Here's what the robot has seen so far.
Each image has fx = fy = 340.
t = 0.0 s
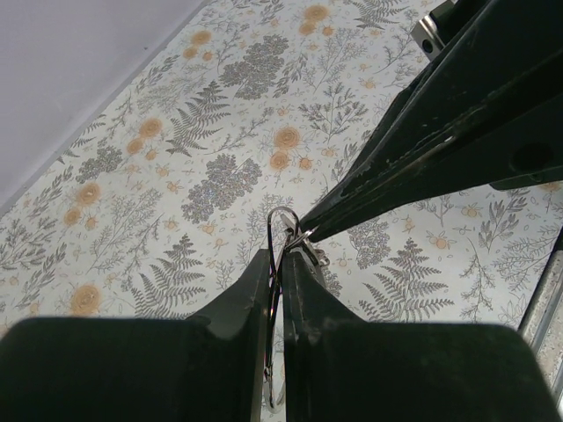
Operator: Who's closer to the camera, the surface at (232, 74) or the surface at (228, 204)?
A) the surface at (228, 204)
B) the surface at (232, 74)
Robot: A
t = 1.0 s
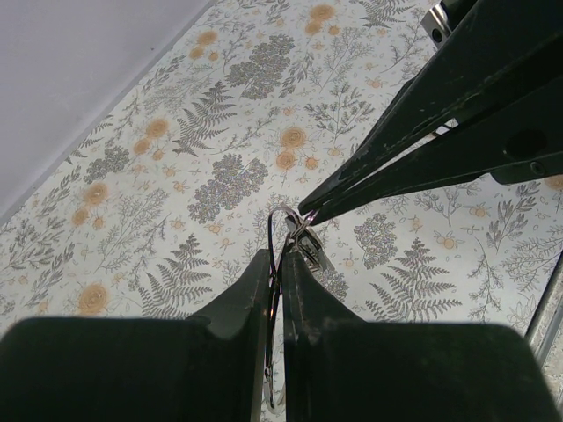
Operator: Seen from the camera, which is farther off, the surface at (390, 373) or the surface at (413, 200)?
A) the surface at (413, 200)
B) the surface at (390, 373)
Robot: A
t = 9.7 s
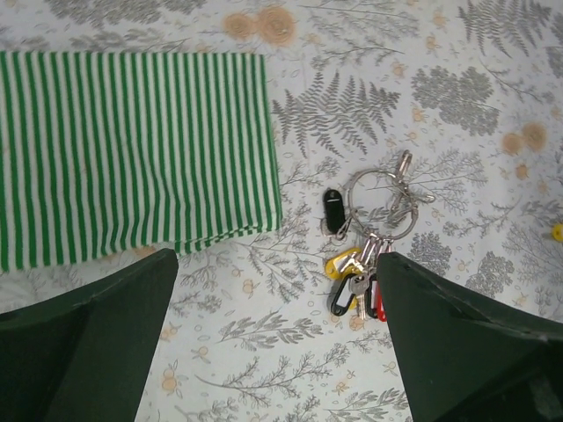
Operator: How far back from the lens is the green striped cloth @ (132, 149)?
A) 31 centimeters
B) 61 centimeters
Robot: A
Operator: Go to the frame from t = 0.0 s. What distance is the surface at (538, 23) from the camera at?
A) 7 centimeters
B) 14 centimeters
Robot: A
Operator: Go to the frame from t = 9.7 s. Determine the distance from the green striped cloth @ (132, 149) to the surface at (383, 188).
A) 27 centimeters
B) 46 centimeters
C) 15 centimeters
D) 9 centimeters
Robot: A
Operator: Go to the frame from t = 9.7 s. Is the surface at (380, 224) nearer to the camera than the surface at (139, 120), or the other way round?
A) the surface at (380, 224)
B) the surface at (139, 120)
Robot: B
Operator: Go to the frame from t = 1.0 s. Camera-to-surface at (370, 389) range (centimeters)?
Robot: 3 centimeters
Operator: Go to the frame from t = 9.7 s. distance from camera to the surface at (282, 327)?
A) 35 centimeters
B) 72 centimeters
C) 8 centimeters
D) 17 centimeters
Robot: A
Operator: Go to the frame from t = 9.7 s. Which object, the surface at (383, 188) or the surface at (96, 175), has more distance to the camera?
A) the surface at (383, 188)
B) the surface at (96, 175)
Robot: A
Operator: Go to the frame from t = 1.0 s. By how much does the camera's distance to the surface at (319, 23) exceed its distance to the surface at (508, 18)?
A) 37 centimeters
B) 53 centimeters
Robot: B
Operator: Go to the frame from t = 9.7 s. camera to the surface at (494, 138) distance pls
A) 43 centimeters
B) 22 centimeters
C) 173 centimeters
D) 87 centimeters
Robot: A
